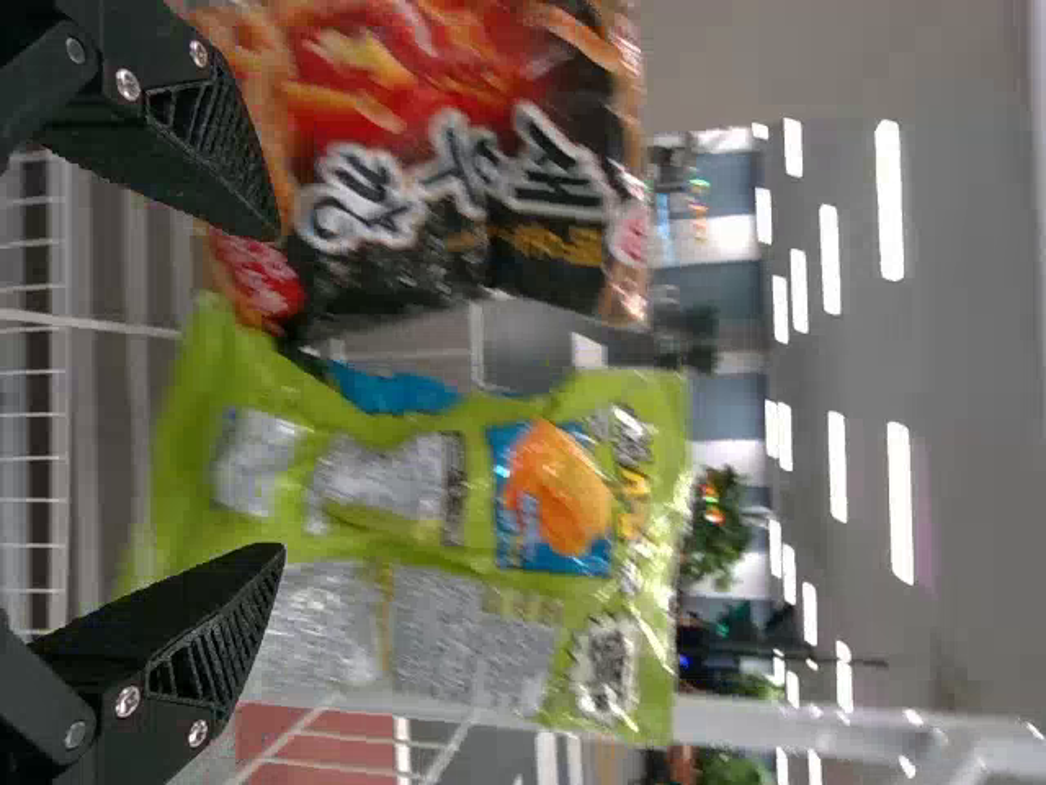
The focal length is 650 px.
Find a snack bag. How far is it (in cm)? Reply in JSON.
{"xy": [481, 547], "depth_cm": 26.3}
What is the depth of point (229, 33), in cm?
26.6
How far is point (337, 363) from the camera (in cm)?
28.9
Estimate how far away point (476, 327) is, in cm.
32.9
